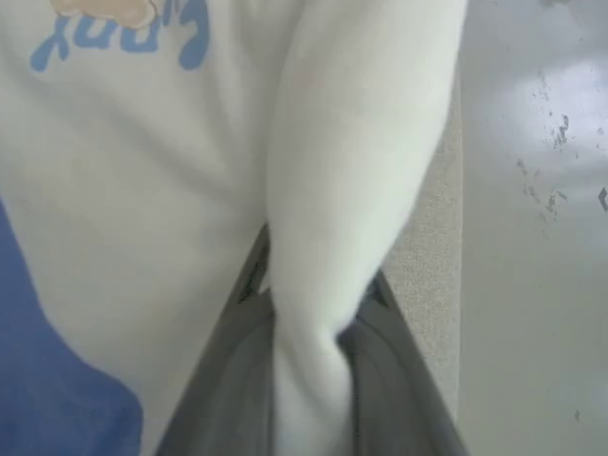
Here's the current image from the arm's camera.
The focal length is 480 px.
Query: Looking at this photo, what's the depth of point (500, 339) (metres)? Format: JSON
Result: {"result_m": 0.915}
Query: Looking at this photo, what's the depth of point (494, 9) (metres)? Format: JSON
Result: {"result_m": 0.991}
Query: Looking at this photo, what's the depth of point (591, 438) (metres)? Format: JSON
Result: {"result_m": 1.053}
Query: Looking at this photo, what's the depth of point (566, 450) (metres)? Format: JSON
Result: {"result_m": 1.000}
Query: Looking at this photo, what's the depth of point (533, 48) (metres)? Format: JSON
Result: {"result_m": 1.057}
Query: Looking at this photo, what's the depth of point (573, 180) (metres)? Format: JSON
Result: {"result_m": 1.094}
